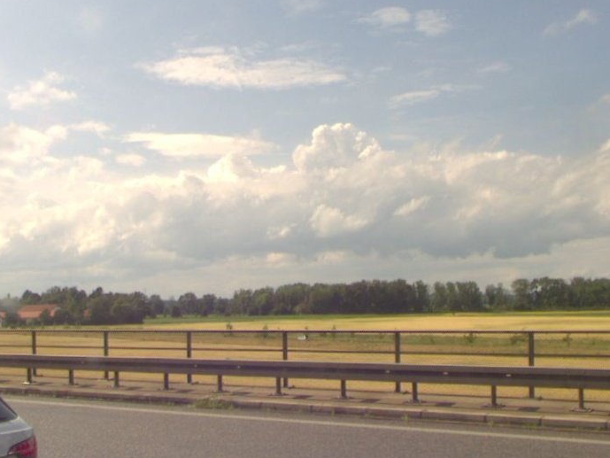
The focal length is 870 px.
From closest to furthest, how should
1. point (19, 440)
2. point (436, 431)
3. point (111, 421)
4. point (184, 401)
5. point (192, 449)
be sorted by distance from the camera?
point (19, 440) < point (192, 449) < point (436, 431) < point (111, 421) < point (184, 401)

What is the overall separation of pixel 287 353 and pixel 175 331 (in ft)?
9.05

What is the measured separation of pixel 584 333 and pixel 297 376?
477 centimetres

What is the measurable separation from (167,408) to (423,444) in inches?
214

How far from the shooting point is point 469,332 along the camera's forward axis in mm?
15172

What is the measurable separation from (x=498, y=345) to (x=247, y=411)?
4359 mm

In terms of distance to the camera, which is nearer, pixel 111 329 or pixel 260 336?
pixel 260 336

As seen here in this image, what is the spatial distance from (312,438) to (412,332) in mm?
5039

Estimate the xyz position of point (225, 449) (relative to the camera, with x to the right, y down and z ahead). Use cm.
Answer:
(-94, 248, 996)

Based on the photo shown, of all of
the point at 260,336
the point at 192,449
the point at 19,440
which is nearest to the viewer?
the point at 19,440

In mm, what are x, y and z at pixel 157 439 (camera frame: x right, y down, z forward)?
(-1882, 2577, 10744)

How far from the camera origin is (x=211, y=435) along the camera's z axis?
1122cm

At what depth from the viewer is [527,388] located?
1341cm

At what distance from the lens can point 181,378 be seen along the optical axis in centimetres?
1802

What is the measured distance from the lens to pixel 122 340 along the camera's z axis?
18931mm

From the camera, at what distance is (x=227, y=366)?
16.2m

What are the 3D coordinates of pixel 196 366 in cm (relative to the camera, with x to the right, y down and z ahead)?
(-212, 255, 1651)

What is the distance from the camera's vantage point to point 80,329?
64.5ft

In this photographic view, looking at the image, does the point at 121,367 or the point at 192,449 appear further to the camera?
the point at 121,367

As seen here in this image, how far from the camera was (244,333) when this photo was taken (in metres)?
17.4

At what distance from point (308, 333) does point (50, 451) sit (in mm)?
12325

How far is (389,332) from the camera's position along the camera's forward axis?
52.2ft

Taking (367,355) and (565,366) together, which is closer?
(565,366)
